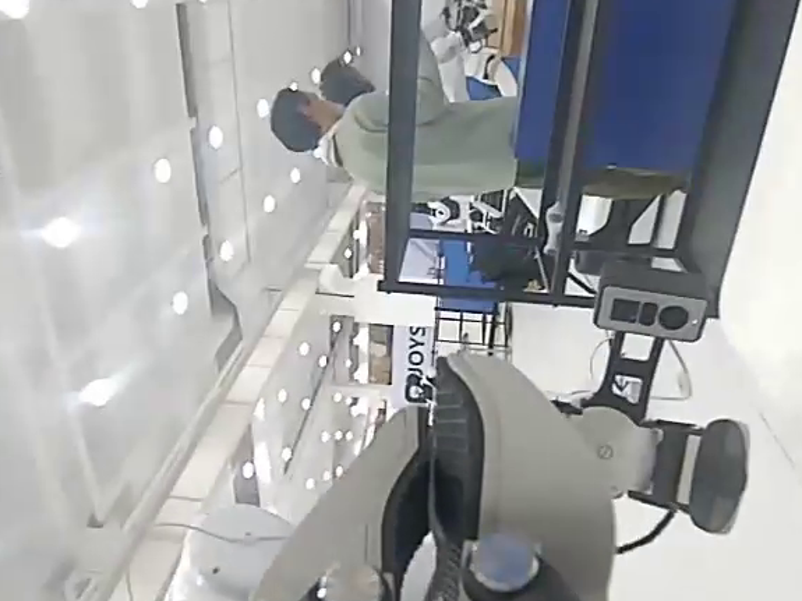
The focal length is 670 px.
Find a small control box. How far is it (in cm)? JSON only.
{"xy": [645, 299], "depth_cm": 40.2}
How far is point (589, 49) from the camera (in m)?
1.198
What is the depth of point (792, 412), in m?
0.554
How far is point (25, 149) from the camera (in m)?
4.076
